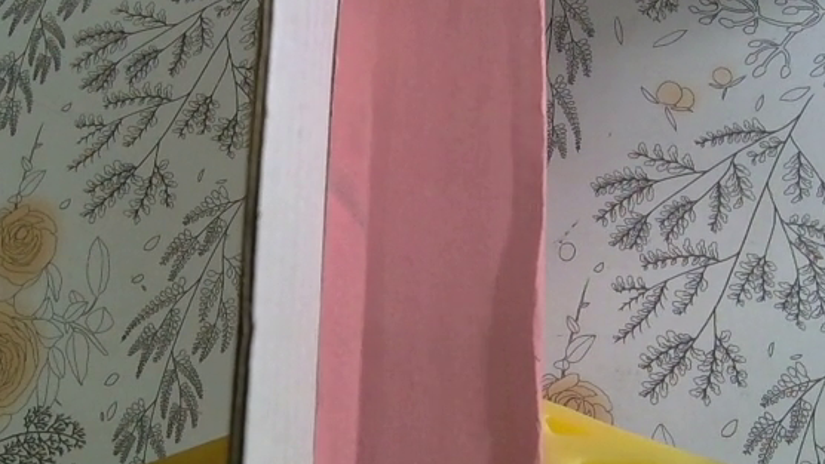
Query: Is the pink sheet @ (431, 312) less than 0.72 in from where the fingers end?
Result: No
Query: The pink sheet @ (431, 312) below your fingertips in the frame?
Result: No
